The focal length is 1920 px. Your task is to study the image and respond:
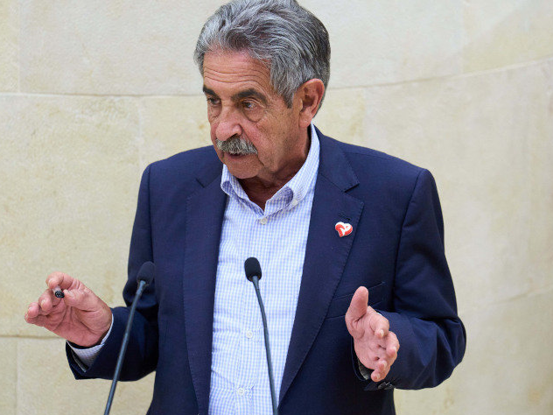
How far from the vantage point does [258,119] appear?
4.87 metres

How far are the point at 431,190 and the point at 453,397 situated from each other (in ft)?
11.7

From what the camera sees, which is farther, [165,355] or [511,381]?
[511,381]

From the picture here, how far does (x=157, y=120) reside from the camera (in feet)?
24.7

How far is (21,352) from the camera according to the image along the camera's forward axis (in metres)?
7.77

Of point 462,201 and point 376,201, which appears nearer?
point 376,201

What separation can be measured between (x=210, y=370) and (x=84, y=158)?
108 inches

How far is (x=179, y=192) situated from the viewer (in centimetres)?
536

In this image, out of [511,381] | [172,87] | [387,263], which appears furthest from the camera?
[511,381]

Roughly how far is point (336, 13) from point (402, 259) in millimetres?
2692

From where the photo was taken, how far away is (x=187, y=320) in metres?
4.97

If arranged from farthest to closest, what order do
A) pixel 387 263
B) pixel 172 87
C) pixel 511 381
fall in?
1. pixel 511 381
2. pixel 172 87
3. pixel 387 263

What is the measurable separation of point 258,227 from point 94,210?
259cm

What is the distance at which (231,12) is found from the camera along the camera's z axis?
4.85m

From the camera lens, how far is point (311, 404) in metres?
4.83

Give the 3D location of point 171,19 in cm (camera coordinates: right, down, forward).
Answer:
(-41, -72, 737)

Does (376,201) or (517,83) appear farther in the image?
(517,83)

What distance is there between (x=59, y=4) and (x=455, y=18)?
1.72 meters

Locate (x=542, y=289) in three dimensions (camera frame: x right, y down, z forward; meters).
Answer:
(1.27, 0.39, 9.19)

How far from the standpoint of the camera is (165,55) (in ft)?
24.4

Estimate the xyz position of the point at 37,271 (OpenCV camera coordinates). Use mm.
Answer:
(-955, 257, 7647)

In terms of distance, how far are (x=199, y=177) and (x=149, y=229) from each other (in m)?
0.20

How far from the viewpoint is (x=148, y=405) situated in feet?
26.1
